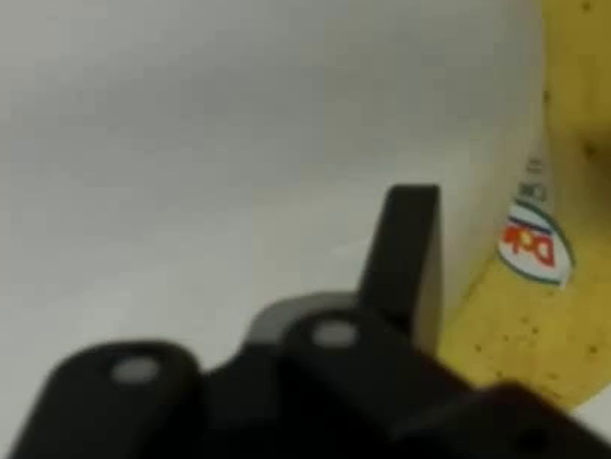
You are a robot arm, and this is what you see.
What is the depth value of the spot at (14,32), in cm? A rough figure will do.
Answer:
approx. 21 centimeters
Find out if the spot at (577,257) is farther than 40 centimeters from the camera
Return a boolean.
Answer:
false
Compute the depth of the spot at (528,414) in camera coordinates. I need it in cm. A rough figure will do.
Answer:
approx. 9 centimeters
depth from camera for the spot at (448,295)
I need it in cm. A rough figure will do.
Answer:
approx. 24 centimeters
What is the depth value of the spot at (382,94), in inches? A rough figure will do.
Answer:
approx. 8 inches
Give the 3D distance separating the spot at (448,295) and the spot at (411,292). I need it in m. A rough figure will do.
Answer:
approx. 0.11 meters
